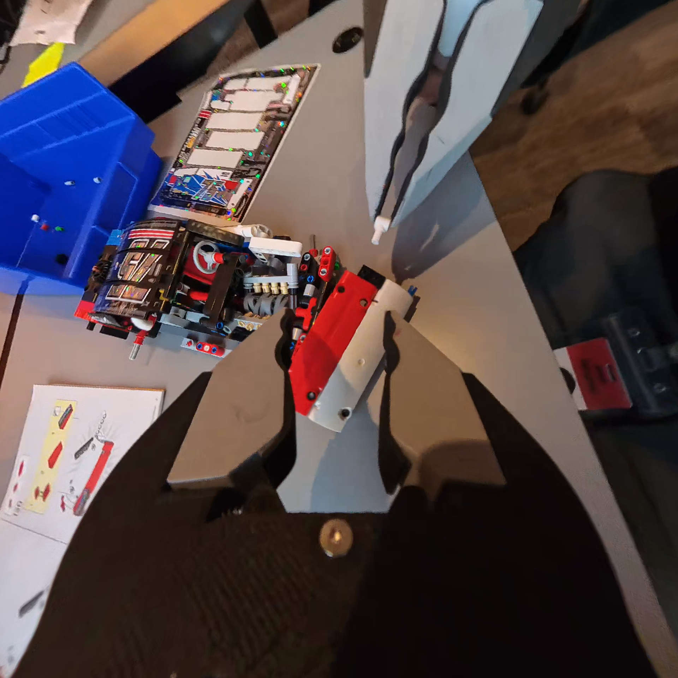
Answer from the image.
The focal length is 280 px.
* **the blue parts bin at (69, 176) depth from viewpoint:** 43 cm
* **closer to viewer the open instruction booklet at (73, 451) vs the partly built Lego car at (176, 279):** The partly built Lego car
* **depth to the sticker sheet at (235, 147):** 31 cm
